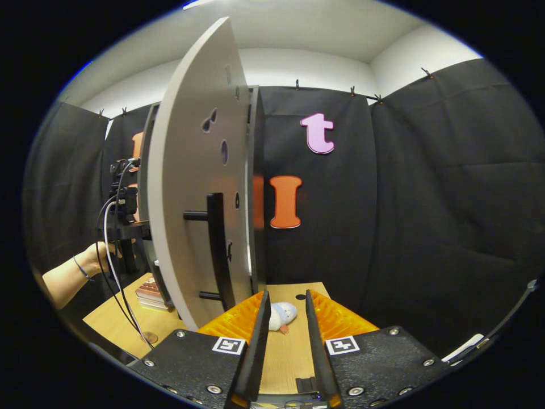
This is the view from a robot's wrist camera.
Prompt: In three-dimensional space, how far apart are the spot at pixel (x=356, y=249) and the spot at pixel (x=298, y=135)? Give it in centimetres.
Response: Straight-line distance, the spot at pixel (x=356, y=249) to the spot at pixel (x=298, y=135): 24.6cm.

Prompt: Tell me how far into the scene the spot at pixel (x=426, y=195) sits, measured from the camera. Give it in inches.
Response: The spot at pixel (x=426, y=195) has a depth from the camera of 7.4in.

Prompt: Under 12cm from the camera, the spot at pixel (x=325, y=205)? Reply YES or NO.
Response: NO

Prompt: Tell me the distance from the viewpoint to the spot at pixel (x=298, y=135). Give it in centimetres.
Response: Relative to the camera, the spot at pixel (x=298, y=135) sits at a depth of 27.7cm.

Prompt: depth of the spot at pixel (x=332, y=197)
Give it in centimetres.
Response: The depth of the spot at pixel (x=332, y=197) is 28.5cm.

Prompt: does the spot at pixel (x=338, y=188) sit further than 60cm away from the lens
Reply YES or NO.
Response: NO

